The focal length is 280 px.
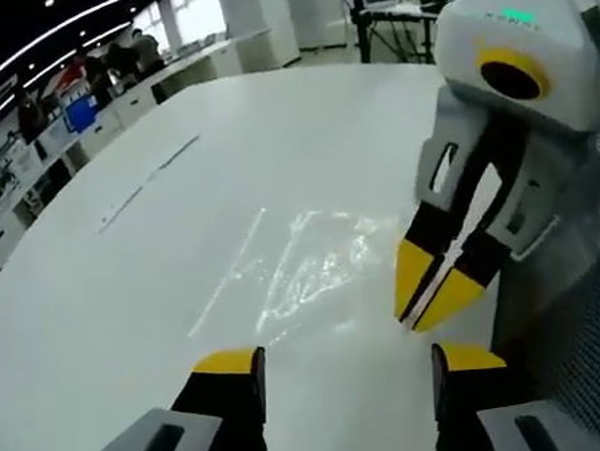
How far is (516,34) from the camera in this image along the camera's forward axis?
0.05 meters

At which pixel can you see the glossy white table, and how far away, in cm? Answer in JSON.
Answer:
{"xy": [108, 297], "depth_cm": 31.0}

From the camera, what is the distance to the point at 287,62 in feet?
13.45

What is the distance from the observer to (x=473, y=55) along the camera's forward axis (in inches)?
2.99

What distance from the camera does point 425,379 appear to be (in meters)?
0.17

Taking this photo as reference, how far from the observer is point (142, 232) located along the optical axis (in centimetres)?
38.8

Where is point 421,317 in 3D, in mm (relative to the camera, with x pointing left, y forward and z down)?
(-67, 143, 53)

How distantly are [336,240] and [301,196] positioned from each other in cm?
8.7

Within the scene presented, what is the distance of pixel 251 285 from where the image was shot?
0.877ft

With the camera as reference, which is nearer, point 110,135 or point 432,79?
point 432,79

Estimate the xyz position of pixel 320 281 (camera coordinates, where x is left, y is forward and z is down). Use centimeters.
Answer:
(-1.7, 25.1, 5.0)

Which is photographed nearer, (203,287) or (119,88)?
(203,287)

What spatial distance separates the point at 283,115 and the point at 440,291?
19.15 inches

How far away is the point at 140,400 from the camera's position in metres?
0.20

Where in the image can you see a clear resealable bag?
[302, 271]

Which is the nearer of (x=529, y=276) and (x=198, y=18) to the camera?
(x=529, y=276)

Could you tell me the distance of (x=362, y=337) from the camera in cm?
20.3

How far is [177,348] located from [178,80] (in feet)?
11.25

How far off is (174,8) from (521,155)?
22.174 ft
